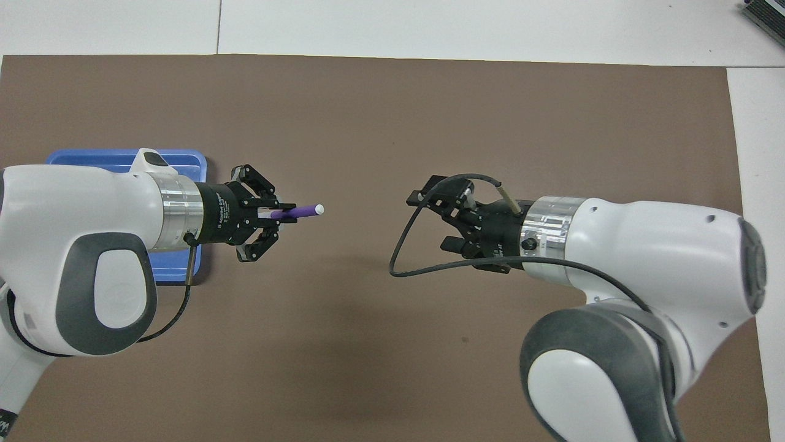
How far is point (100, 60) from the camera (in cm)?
92.5
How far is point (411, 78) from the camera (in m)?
0.93
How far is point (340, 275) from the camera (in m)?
0.86
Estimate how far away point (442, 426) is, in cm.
82.5
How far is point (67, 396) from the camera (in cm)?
82.0
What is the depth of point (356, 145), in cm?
90.5
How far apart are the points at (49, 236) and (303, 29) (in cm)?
73.9
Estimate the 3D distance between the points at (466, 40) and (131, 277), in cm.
82.3
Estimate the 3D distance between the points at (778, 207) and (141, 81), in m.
1.40
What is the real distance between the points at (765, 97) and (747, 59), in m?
0.09
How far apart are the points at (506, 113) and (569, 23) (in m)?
0.26
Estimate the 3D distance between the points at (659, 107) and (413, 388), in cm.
80.6
